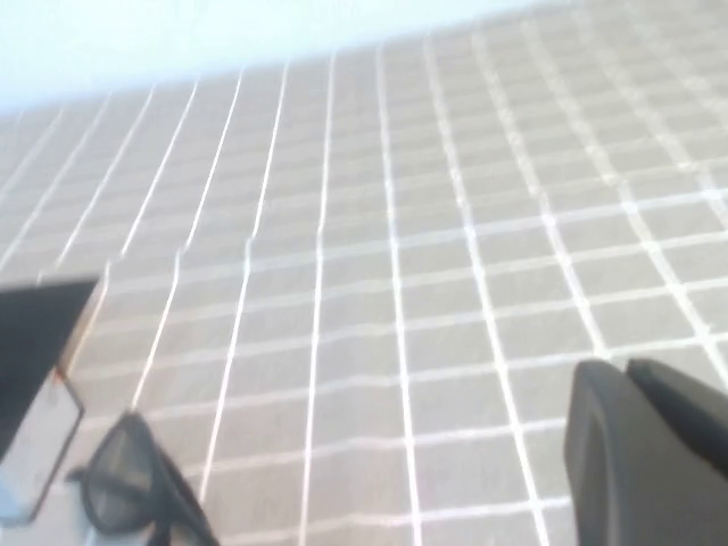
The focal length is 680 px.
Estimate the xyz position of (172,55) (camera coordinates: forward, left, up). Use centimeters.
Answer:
(81.3, 21.5, 26.6)

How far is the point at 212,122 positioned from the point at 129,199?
0.496 feet

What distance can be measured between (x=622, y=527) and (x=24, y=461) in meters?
0.308

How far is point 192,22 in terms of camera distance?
79.6 cm

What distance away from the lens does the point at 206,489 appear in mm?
320

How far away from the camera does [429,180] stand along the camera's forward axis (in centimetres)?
52.7

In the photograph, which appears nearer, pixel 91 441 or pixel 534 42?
pixel 91 441

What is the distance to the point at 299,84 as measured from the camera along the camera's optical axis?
0.741 meters

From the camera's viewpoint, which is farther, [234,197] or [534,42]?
[534,42]

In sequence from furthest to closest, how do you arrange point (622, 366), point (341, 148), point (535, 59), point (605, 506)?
point (535, 59) > point (341, 148) > point (622, 366) > point (605, 506)

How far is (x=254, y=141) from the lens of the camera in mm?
636

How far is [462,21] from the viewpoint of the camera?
32.31 inches

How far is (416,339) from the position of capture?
1.252 feet

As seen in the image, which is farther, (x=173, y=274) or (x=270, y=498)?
(x=173, y=274)

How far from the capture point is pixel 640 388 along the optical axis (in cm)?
9.4

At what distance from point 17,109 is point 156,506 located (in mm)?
659

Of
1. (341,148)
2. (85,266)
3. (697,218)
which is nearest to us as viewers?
(697,218)

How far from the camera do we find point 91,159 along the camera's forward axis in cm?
65.7

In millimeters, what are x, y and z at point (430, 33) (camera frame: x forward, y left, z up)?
(815, -90, 293)

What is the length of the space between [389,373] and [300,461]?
69 mm

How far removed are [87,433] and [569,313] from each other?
0.267m

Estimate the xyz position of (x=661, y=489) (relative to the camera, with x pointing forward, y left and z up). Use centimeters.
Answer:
(6.5, -2.9, -2.0)

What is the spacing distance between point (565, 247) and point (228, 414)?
0.756 feet
